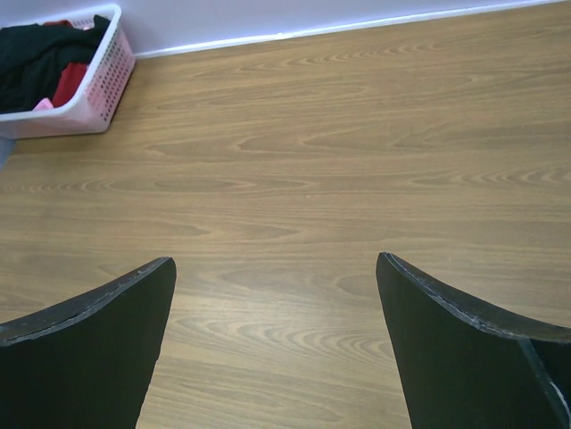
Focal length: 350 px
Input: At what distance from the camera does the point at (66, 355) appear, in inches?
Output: ~3.0 inches
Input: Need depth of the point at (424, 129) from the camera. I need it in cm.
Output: ~48.1 centimetres
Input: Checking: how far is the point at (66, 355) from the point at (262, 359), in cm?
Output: ~36.5 centimetres
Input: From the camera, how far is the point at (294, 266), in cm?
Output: ~45.1 centimetres
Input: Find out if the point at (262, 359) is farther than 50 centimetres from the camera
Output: nope
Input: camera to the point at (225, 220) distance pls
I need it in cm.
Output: ~51.1 centimetres
